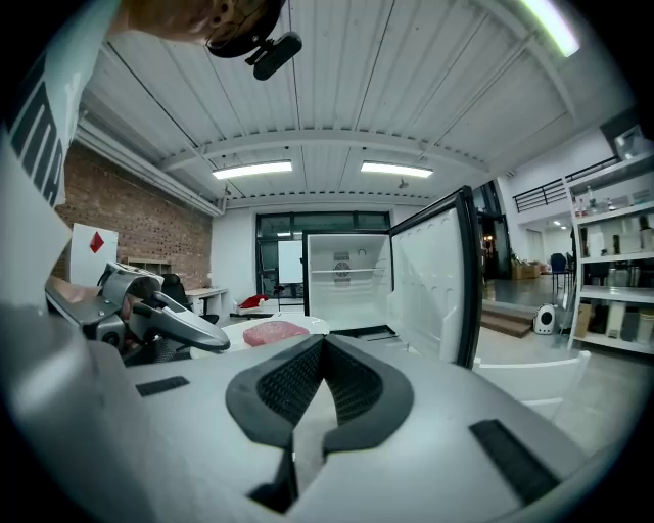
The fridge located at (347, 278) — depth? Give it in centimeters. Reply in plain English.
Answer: The distance from the camera to the fridge located at (347, 278) is 86.5 cm.
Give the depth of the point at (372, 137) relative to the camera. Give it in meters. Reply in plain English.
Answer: The range from the camera to the point at (372, 137) is 1.710 m.
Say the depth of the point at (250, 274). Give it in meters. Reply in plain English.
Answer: The z-distance from the camera to the point at (250, 274) is 3.472 m.
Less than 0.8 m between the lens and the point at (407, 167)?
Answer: No
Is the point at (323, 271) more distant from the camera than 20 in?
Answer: Yes
